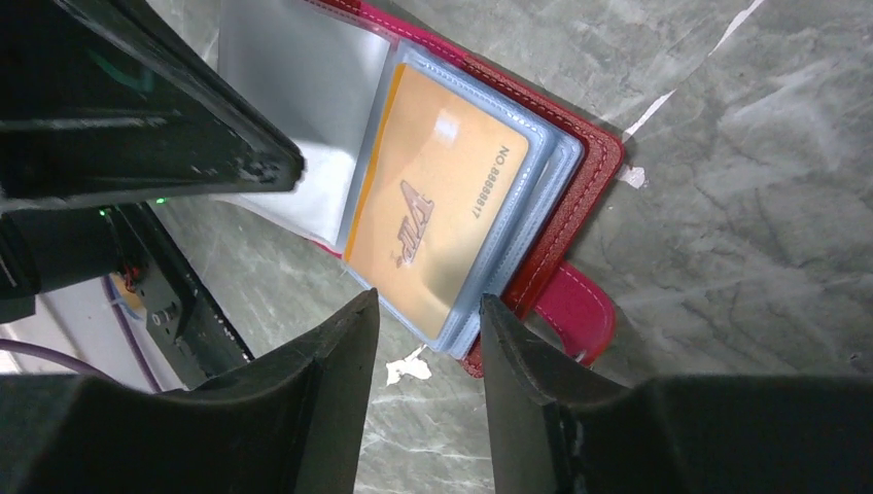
Right now, the orange card at x=443, y=216 is 2.9 cm from the gripper tips.
